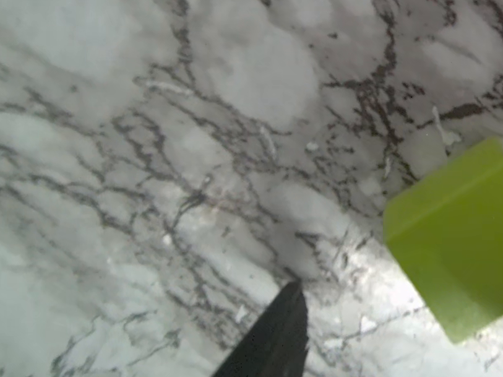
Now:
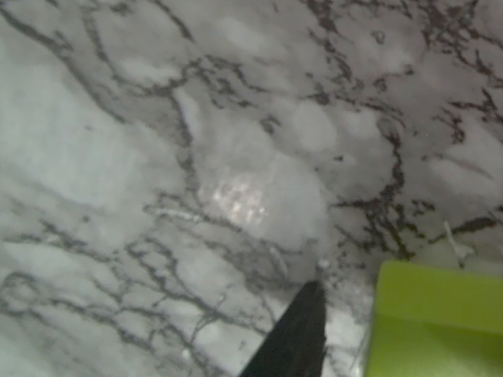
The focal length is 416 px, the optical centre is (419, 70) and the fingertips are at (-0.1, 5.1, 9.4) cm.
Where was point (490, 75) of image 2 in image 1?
out of view
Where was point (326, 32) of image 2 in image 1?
out of view
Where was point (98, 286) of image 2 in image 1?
[81, 162]
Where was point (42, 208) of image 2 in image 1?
[28, 74]
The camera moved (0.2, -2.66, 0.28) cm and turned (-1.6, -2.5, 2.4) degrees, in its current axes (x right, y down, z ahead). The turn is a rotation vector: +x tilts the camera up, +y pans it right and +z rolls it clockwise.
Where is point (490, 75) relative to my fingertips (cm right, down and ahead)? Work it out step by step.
In image 1: out of view, so can't triangulate
Depth ≈ 8.5 cm
Right of the camera = (x - centre x) * depth / focal length = (490 - 419) * 8.5 / 416 = 1.5 cm
Down from the camera = (y - centre y) * depth / focal length = (75 - 70) * 8.5 / 416 = 0.1 cm
Offset = (right, down, depth) - fingertips = (1.5, 0.1, 8.5) - (-0.1, 5.1, 9.4) = (1.6, -5.0, -0.9) cm
Between the fingers? no
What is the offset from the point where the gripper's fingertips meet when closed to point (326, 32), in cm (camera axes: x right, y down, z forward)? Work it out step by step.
In image 1: out of view, so can't triangulate
Depth ≈ 8.3 cm
Right of the camera = (x - centre x) * depth / focal length = (326 - 419) * 8.3 / 416 = -1.9 cm
Down from the camera = (y - centre y) * depth / focal length = (32 - 70) * 8.3 / 416 = -0.8 cm
Offset = (right, down, depth) - fingertips = (-1.9, -0.8, 8.3) - (-0.1, 5.1, 9.4) = (-1.8, -5.9, -1.1) cm
Between the fingers? no
